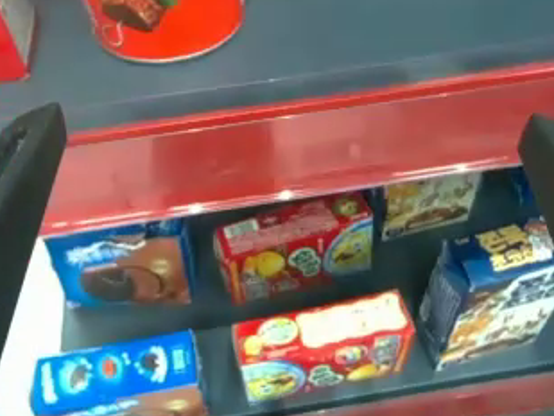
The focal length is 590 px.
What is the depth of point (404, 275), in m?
0.60
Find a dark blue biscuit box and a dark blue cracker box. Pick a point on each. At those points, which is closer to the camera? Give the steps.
Dark blue biscuit box: at (124, 264), depth ≈ 55.8 cm
Dark blue cracker box: at (115, 391), depth ≈ 46.6 cm
Compare the depths: 46.6 < 55.8
Closer to the camera: dark blue cracker box
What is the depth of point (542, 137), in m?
0.12
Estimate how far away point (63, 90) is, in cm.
22.2
